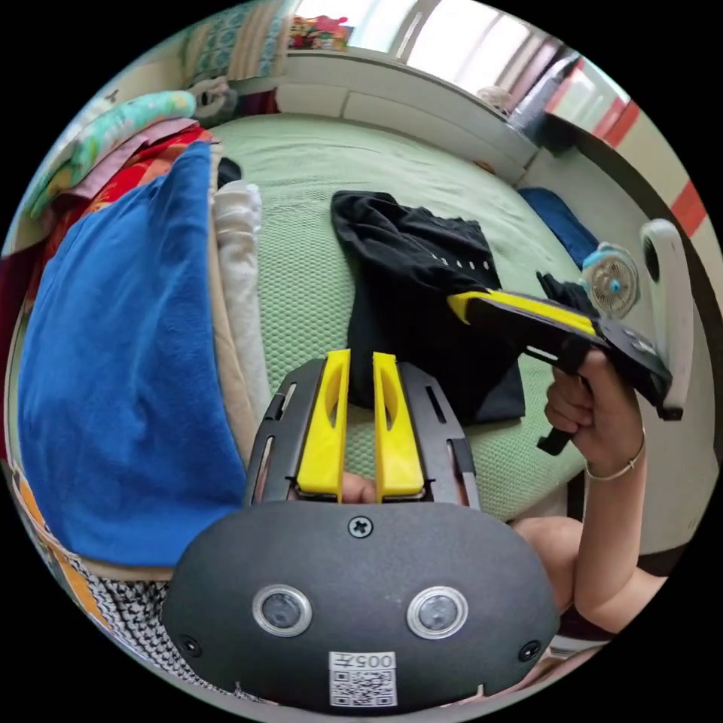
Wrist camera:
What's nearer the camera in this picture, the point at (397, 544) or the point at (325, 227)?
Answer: The point at (397, 544)
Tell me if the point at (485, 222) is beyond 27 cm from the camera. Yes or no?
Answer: Yes
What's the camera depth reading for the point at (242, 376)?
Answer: About 11.2 cm
